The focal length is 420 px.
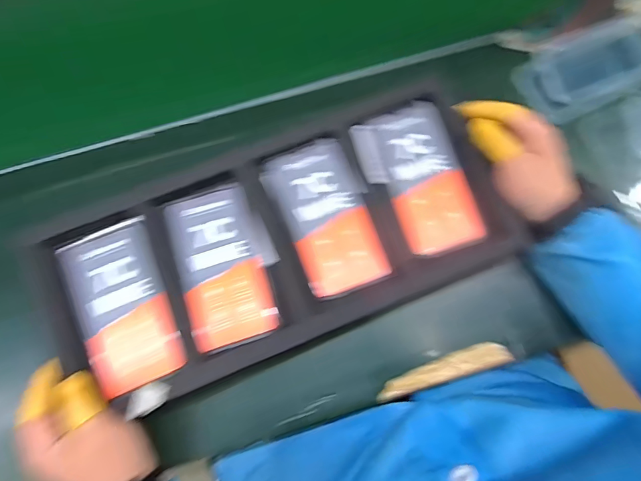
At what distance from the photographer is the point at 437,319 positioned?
48.8cm

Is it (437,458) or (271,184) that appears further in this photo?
(271,184)

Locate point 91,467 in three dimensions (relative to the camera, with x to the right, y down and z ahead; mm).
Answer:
(-206, 206, 400)

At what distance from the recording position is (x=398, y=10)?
0.70m

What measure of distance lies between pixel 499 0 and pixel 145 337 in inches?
24.48

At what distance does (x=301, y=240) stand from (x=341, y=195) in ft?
0.22

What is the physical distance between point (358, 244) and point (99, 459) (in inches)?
12.25

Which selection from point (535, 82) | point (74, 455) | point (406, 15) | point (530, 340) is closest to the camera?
point (74, 455)

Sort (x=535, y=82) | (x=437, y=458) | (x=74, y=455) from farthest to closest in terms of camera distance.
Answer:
(x=535, y=82) > (x=74, y=455) > (x=437, y=458)

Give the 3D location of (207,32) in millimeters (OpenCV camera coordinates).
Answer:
(-213, -395, 818)

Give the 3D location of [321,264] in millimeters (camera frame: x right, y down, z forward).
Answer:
(2, 25, 434)

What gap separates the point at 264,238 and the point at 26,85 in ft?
1.84

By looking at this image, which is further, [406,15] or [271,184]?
[406,15]

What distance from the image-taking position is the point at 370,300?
43.2 centimetres

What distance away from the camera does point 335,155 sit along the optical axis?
0.47m

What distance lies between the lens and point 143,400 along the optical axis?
41.4cm

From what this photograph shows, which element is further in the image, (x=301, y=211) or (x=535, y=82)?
(x=535, y=82)

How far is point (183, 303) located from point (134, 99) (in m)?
0.53

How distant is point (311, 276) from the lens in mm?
435

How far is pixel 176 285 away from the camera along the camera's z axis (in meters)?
0.45

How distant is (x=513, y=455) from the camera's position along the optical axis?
301 millimetres

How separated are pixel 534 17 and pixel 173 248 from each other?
535 mm

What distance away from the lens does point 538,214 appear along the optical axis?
40.6 centimetres
